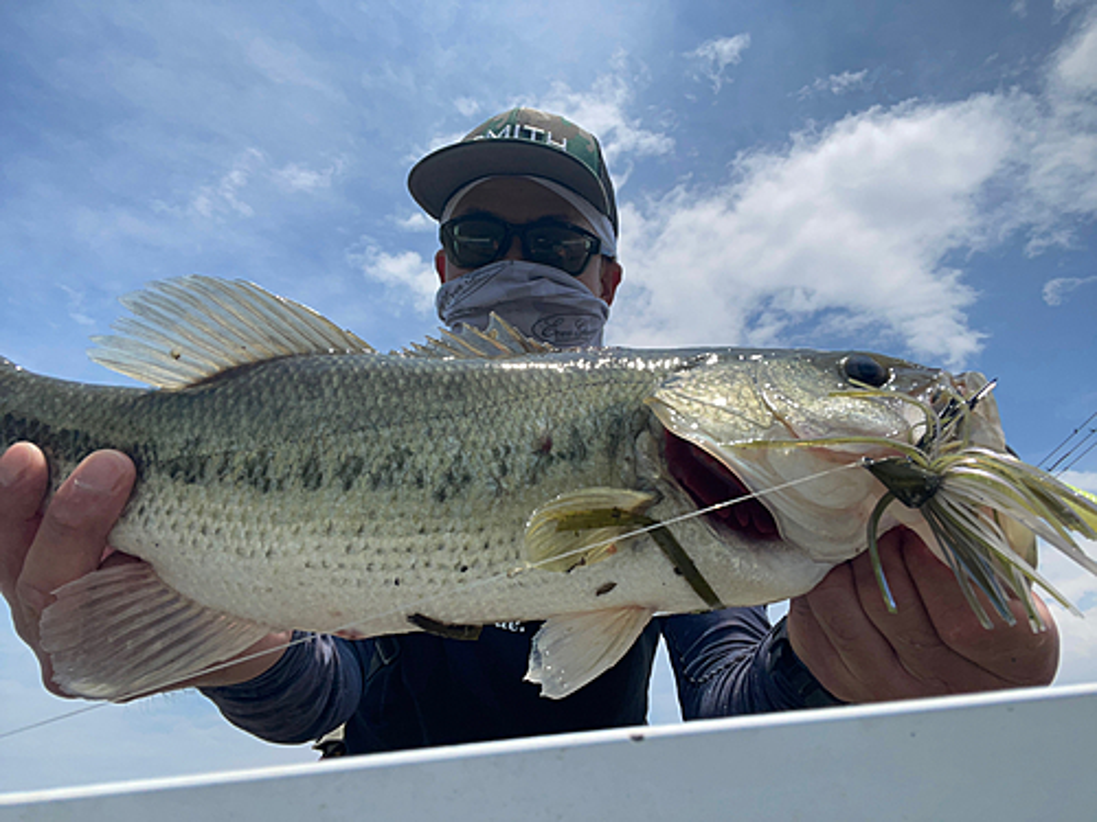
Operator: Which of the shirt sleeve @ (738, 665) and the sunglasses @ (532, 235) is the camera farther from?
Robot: The sunglasses.
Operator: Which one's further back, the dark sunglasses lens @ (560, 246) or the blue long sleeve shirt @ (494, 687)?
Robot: The dark sunglasses lens.
